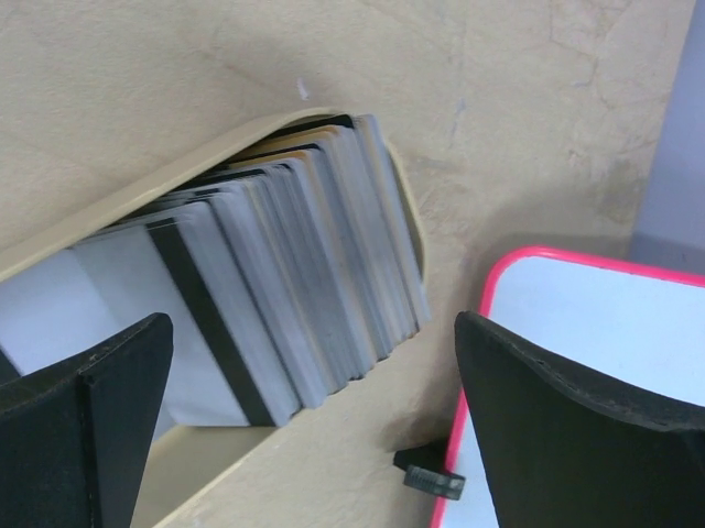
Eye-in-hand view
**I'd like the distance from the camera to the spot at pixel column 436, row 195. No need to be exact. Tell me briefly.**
Approximately 254 mm.

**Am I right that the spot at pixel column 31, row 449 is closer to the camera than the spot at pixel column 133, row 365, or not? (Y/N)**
Y

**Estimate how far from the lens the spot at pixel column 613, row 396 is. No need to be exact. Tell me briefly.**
It's roughly 83 mm from the lens.

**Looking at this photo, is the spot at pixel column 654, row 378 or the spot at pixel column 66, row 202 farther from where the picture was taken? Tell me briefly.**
I'd go with the spot at pixel column 654, row 378.

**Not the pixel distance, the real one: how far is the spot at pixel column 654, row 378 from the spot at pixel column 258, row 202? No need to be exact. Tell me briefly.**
Roughly 233 mm in a straight line.

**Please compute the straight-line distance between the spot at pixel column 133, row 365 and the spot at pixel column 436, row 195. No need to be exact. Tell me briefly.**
182 mm

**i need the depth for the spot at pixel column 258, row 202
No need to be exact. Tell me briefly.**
It's roughly 144 mm from the lens.

